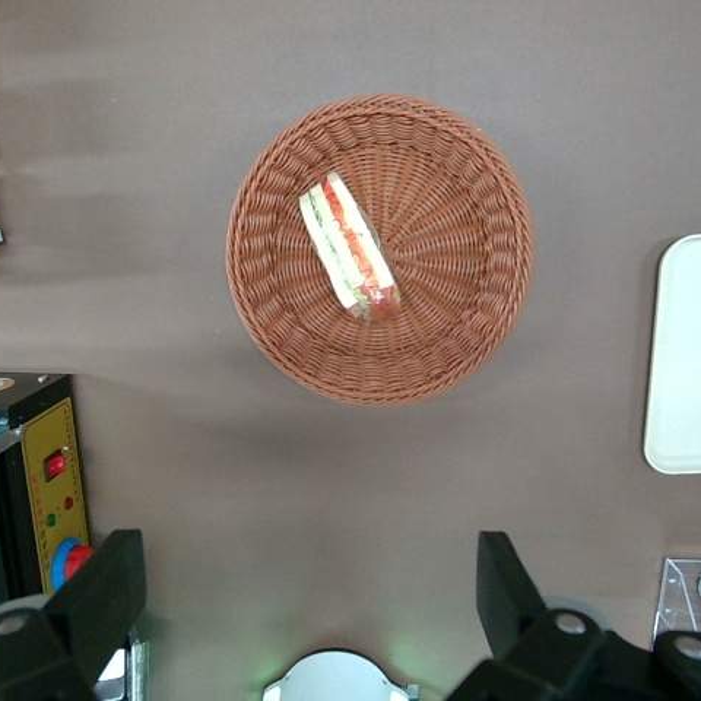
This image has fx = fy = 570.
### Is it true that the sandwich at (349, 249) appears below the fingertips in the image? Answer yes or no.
No

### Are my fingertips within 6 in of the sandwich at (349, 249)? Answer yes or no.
No

